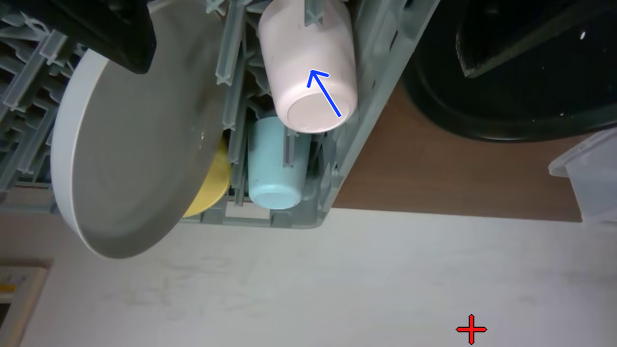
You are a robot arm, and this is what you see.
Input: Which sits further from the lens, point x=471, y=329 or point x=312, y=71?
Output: point x=471, y=329
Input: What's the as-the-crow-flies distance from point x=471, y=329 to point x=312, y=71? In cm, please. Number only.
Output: 59.2
